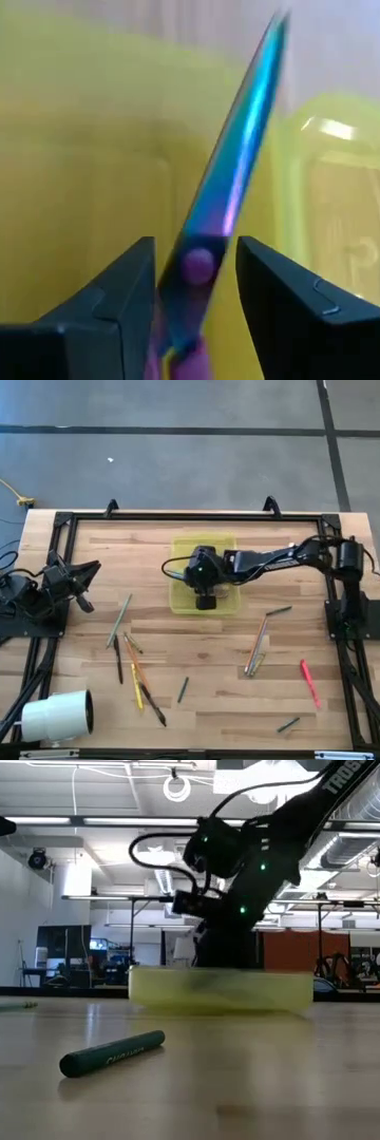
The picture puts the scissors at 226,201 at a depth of 10cm.
